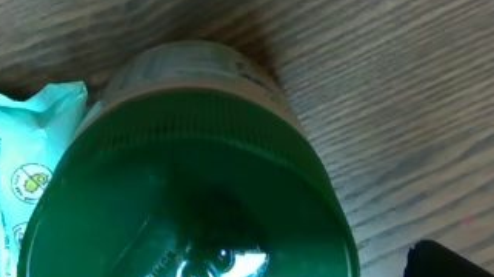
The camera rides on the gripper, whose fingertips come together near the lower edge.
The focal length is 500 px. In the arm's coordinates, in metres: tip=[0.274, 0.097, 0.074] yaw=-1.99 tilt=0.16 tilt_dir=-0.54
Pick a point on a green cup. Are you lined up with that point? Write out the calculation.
Green cup: at (190, 262)
Going straight down, the gripper lands at: (193, 264)
Gap right in the picture: about -0.002 m
Gap up in the picture: about 0.004 m
Picture right, in the arm's axes = (cos(yaw), sin(yaw)) = (cos(-1.99), sin(-1.99)) = (-0.407, -0.913)
Picture up, in the arm's axes = (-sin(yaw), cos(yaw)) = (0.913, -0.407)
Move = gap right * picture right + gap up * picture up = -0.002 * (-0.407, -0.913) + 0.004 * (0.913, -0.407) = (0.004, 0.000) m
New position = tip + move = (0.274, 0.097) + (0.004, 0.000) = (0.278, 0.097) m
Distance to move = sqrt(0.004^2 + 0.000^2) = 0.004 m
Lined up (within 0.02 m)? 0.004 < 0.02, so yes
